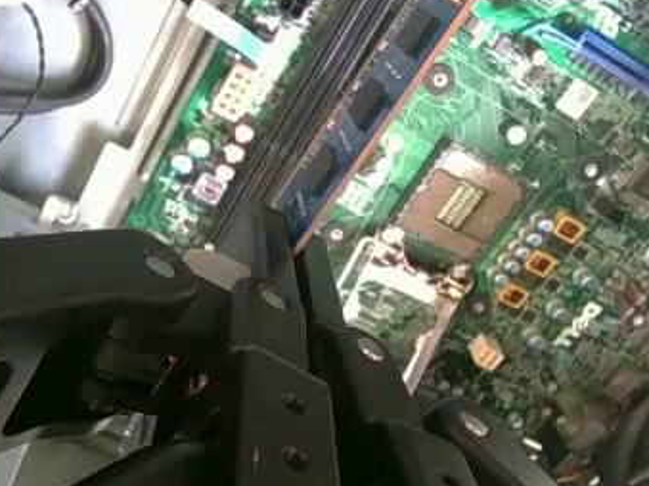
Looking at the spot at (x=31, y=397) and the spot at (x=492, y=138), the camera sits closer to the spot at (x=31, y=397).
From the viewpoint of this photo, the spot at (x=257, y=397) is 8.8 centimetres away.
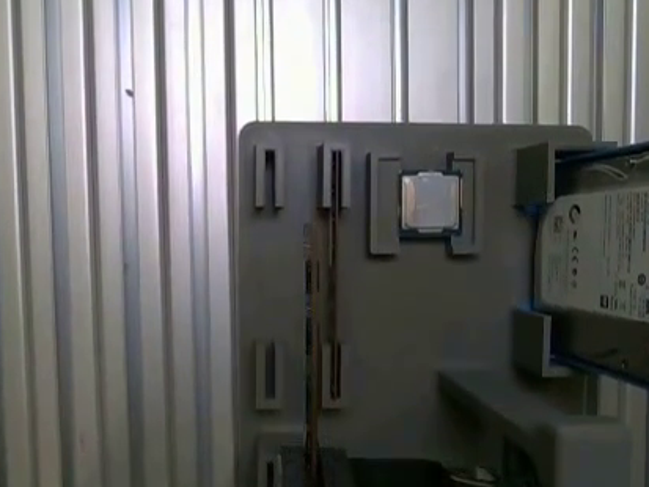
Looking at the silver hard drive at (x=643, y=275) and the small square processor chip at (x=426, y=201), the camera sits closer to the silver hard drive.
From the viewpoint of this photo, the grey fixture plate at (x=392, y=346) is 36.0 centimetres away.
